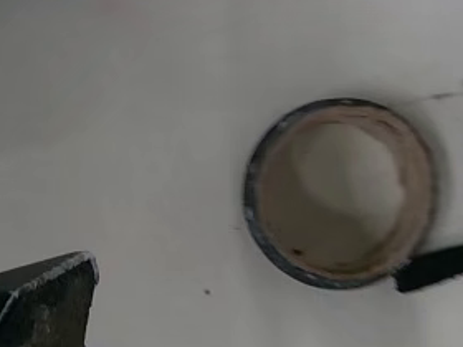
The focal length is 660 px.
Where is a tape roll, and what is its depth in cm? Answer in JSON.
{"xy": [272, 207], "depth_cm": 15.4}
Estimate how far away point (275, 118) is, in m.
0.152
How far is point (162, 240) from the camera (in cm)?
15.1
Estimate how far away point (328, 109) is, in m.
0.153
